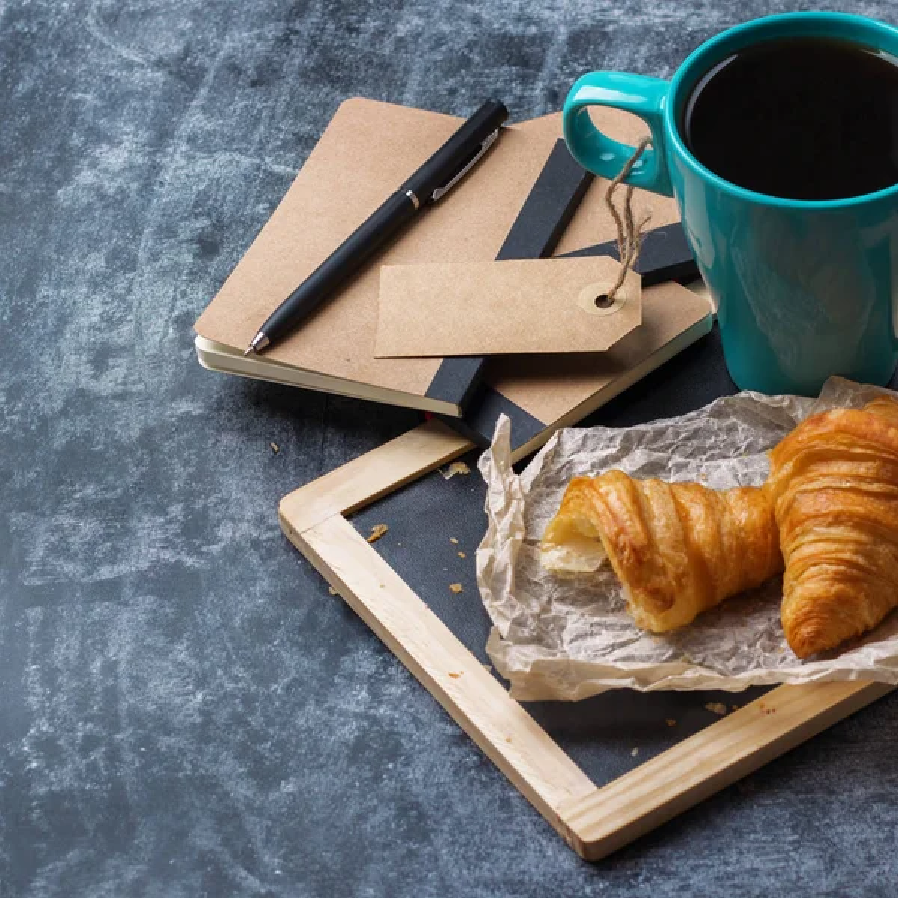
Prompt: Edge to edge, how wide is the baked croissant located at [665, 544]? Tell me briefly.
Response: Just about 0.046 metres.

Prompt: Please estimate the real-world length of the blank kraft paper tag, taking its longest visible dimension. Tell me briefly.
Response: 0.090 metres.

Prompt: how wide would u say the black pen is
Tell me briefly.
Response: Approximately 0.011 metres.

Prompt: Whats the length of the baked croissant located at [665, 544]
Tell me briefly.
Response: close to 0.073 metres

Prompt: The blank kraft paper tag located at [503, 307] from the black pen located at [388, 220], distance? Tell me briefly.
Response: Around 0.059 metres.

